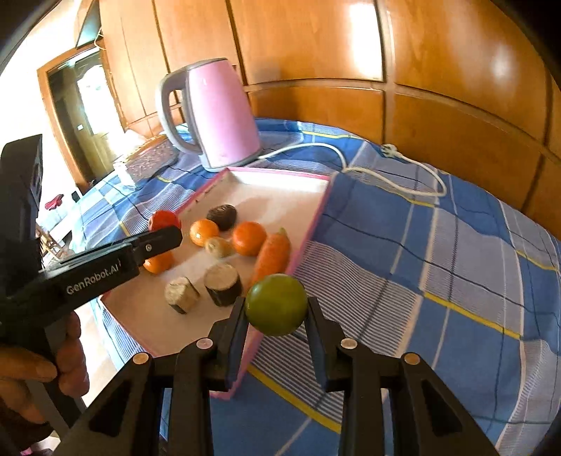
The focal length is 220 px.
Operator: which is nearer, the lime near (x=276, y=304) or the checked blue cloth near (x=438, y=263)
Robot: the lime
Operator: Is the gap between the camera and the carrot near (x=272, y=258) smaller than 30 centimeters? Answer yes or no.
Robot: yes
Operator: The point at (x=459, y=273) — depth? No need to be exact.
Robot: about 19 centimeters
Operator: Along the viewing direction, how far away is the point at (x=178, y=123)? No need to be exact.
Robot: about 76 centimeters
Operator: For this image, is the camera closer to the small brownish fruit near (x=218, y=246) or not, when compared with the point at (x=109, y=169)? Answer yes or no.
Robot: yes
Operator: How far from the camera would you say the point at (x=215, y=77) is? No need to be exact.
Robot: about 30 centimeters
